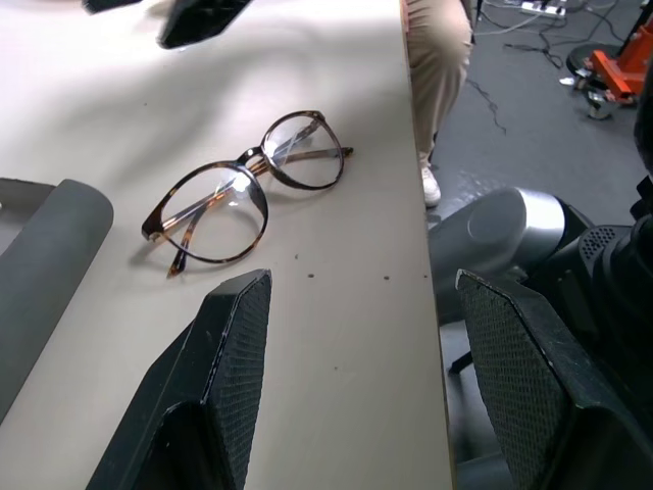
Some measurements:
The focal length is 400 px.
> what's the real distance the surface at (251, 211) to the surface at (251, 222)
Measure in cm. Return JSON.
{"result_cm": 0.8}
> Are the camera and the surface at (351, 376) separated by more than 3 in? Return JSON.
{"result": true}
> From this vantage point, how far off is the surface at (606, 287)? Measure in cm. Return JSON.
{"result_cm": 27.8}
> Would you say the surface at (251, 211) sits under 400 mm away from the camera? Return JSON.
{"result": true}
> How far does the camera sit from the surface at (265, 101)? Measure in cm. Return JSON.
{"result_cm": 28.4}
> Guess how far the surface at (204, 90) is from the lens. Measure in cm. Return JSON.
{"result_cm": 29.3}
